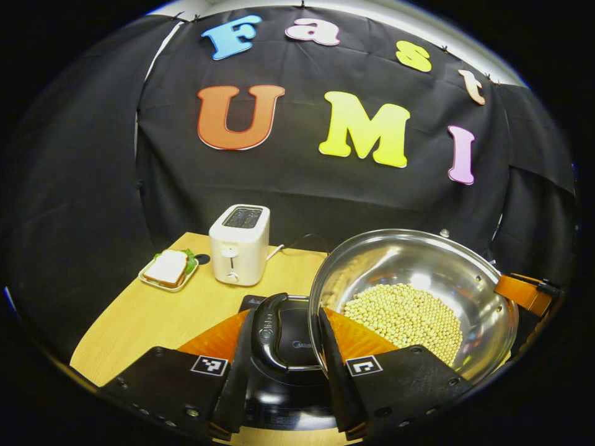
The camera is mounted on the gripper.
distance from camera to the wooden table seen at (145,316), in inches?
I'd estimate 10.7in.
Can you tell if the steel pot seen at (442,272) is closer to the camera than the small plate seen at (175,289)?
yes
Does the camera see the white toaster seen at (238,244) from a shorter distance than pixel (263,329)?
no
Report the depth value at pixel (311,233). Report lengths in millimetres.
Estimated at 728mm.
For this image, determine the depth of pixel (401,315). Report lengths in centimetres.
I'd say 17.0cm.
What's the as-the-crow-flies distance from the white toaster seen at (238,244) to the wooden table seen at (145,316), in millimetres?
It's about 277mm.
